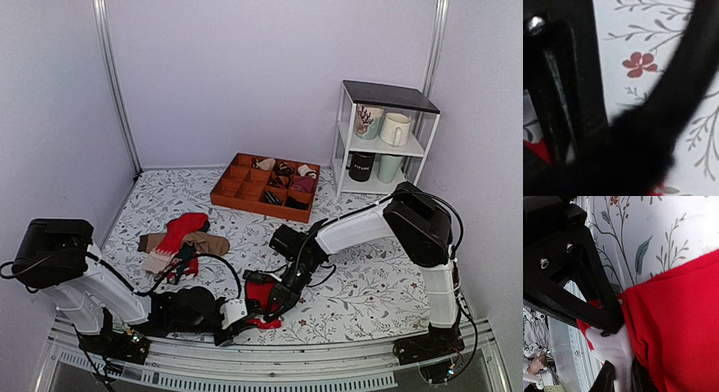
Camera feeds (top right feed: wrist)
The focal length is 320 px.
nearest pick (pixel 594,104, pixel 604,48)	pixel 594,104
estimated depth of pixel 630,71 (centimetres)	16.1
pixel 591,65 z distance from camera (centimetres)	9.6
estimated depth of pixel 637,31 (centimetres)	18.0
